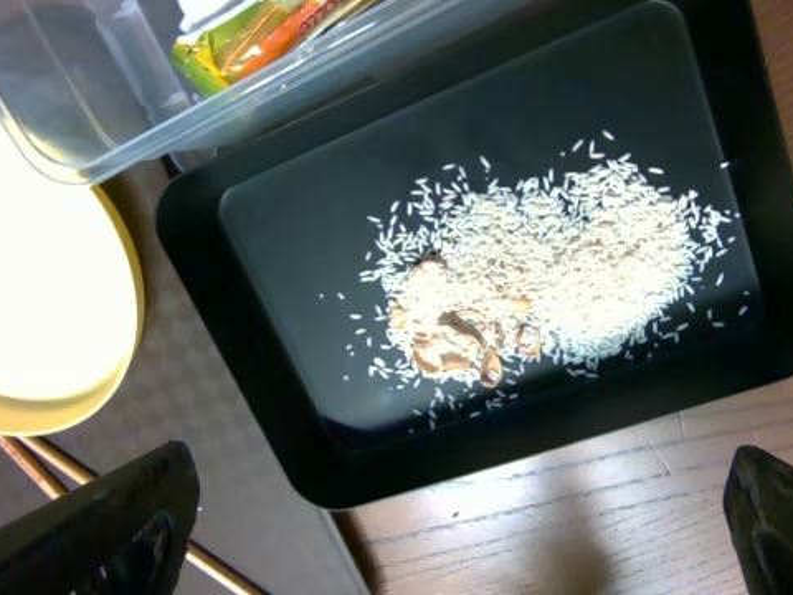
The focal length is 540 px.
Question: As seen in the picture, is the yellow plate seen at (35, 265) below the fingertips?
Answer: No.

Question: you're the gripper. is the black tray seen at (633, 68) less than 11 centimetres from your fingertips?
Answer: no

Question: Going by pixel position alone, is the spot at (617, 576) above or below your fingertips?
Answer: In the photo, the spot at (617, 576) is below the fingertips.

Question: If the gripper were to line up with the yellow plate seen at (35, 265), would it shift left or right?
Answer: Looks like left.

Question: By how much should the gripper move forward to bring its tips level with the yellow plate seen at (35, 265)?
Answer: Roughly 0.209 metres ahead of the tips.

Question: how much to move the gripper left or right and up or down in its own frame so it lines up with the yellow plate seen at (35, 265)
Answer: Shift 0.240 metres to the left and 0.039 metres down.

